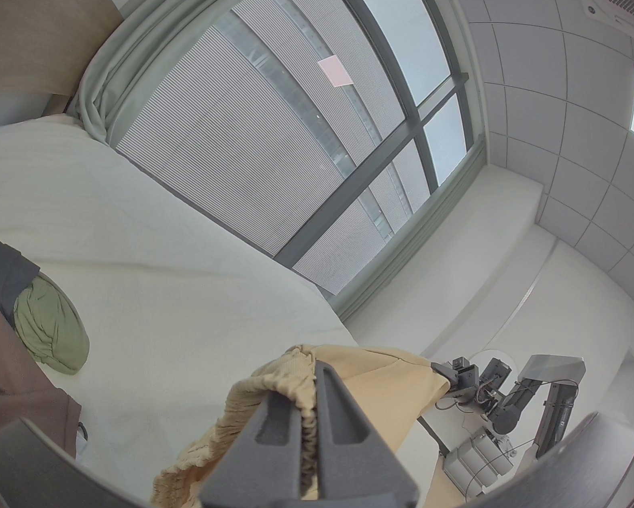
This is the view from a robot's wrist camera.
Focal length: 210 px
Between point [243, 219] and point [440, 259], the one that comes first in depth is point [243, 219].
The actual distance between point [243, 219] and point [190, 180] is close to 0.4 metres.
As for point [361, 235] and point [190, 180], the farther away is point [361, 235].
